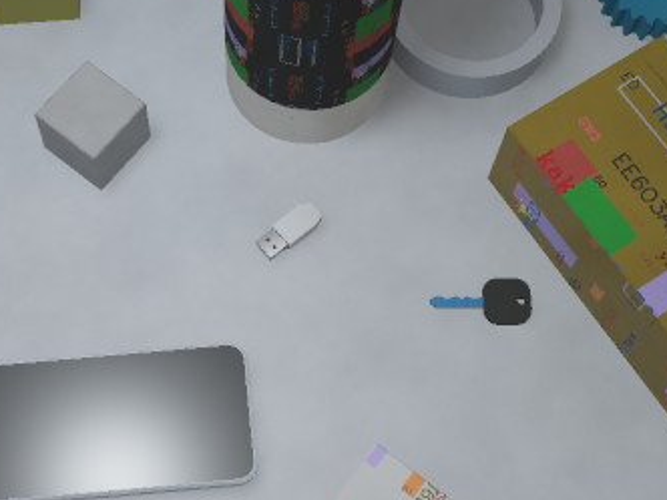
So how far away from us is point (386, 350) in this picture, in cm?
=> 71.7
What's the z-distance of point (525, 67) from the camera, in cm?
=> 75.8
Give me the depth of point (445, 306). Measure in cm.
=> 72.5
please estimate depth for point (236, 376)
Measure in cm.
=> 69.9
How much distance separates the camera from point (418, 187), in cm?
=> 75.1
